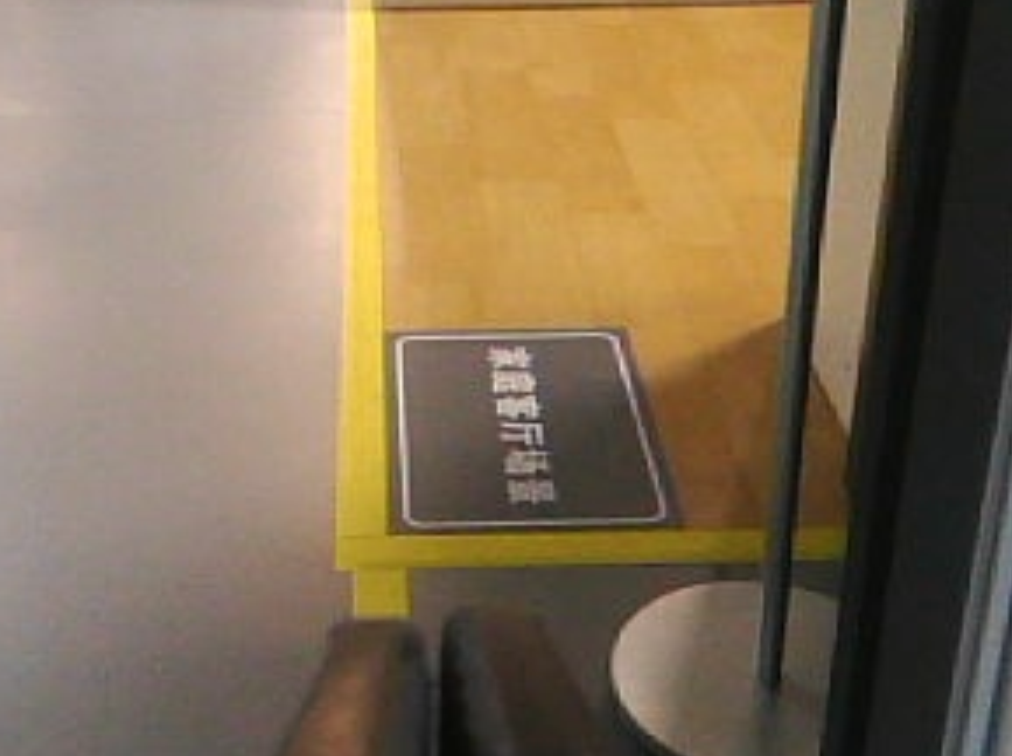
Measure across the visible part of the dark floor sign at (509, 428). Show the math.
Physical size ~ 28.9 cm
Opposite edges: (399, 432), (654, 425)
Size in the image = sqrt((654 - 399)**2 + (432 - 425)**2) = 255 px
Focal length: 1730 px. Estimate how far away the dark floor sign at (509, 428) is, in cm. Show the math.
Distance from the camera = focal length * physical size / size in the image = 1730 * 28.9 / 255 = 196.1 cm
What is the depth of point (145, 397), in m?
2.031
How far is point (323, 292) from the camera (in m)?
2.272
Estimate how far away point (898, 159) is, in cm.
66.8
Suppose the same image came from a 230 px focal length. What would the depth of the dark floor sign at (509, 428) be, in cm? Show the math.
Distance from the camera = focal length * physical size / size in the image = 230 * 28.9 / 255 = 26.1 cm
